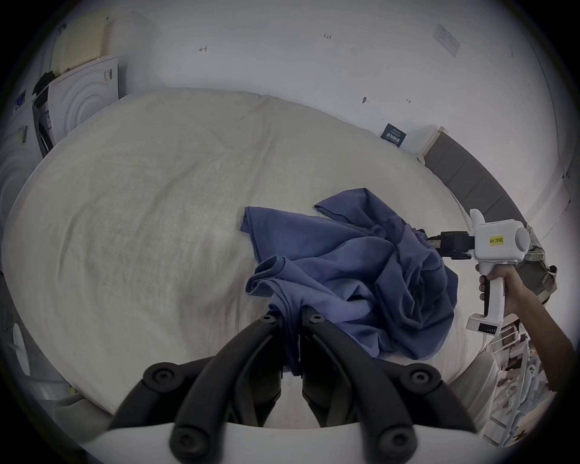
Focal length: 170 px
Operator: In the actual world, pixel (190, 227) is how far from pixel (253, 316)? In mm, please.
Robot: 132 millimetres.
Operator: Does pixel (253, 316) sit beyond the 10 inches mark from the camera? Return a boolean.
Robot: False
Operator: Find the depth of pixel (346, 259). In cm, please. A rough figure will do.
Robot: 19 centimetres.
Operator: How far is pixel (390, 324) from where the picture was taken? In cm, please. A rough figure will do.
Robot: 16 centimetres.
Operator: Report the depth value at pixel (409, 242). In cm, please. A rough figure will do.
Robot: 19 centimetres.
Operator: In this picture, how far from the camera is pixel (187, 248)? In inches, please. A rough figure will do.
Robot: 7 inches.
